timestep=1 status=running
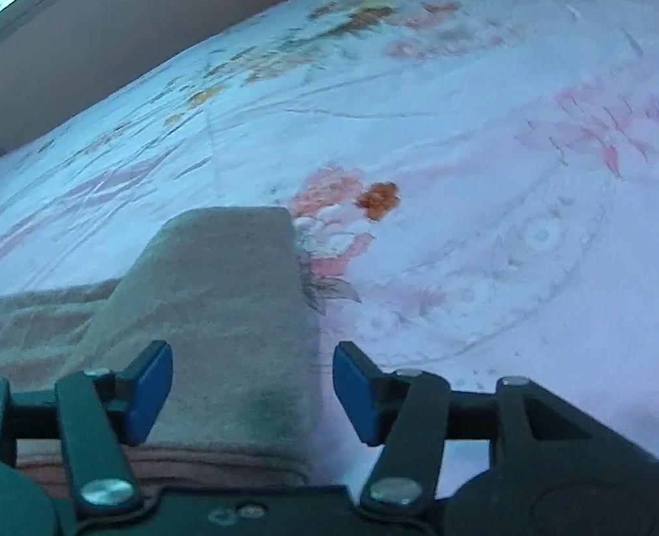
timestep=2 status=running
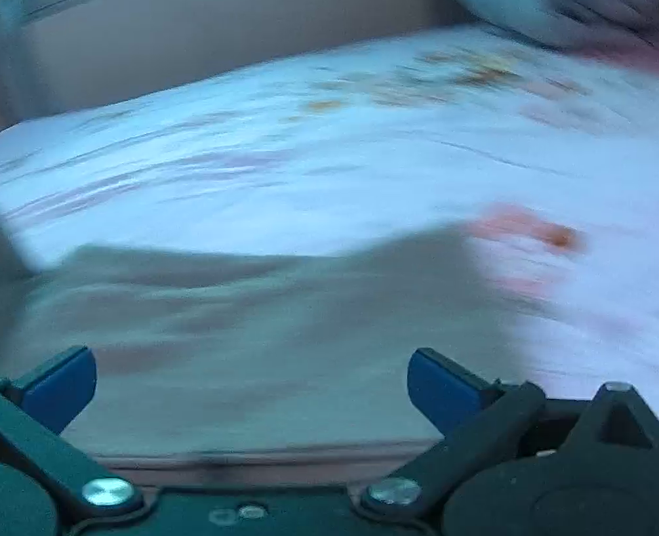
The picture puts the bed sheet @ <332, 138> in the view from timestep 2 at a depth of 54.8 centimeters.
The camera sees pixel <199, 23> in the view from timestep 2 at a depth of 146.5 centimeters.
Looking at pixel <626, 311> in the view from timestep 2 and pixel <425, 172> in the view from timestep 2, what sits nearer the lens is pixel <626, 311> in the view from timestep 2.
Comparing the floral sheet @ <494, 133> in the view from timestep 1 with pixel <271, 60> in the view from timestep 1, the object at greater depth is pixel <271, 60> in the view from timestep 1.
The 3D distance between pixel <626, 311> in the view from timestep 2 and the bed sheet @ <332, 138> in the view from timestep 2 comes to 39.1 centimeters.
